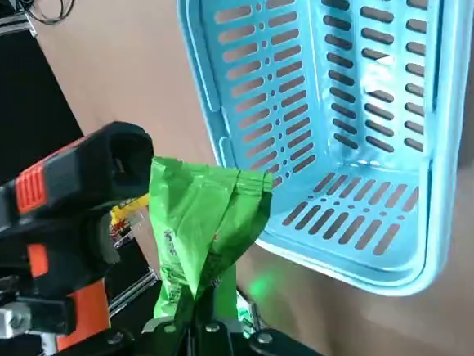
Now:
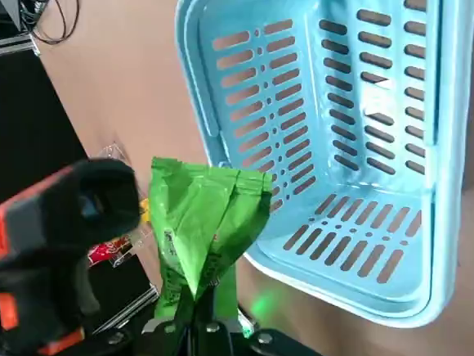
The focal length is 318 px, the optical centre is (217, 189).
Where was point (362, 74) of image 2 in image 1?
[363, 50]
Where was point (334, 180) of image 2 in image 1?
[333, 159]
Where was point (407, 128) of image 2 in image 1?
[407, 105]
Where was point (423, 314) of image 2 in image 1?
[417, 282]
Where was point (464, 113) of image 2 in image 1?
[463, 78]
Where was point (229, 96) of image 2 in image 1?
[230, 71]
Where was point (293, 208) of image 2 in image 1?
[293, 185]
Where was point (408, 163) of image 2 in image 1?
[406, 140]
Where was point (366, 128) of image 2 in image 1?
[366, 105]
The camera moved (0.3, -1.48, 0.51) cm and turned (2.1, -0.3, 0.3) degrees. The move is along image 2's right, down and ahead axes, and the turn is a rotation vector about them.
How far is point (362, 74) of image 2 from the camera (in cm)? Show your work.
In image 1: (363, 50)
Lens distortion: small
With the camera's turn undone = (363, 50) rotated by (-2.1, 0.3, -0.3) degrees = (362, 63)
Shift in y = 63 - 74 = -11 px
Pixels from centre = 63 - 189 = -126 px
Depth = (focal length * move down - pixels from centre * move ahead) / shift = (318 * (-1.48) - (-126) * 0.51) / (-11) = (-470.64 - (-64.26)) / (-11) = -406.38 / (-11) = 36.9 cm
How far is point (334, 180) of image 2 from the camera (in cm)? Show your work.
In image 1: (333, 159)
Lens distortion: small
With the camera's turn undone = (333, 159) rotated by (-2.1, 0.3, -0.3) degrees = (334, 170)
Shift in y = 170 - 180 = -10 px
Pixels from centre = 170 - 189 = -19 px
Depth = (focal length * move down - pixels from centre * move ahead) / shift = (318 * (-1.48) - (-19) * 0.51) / (-10) = (-470.64 - (-9.69)) / (-10) = -460.95 / (-10) = 46.1 cm
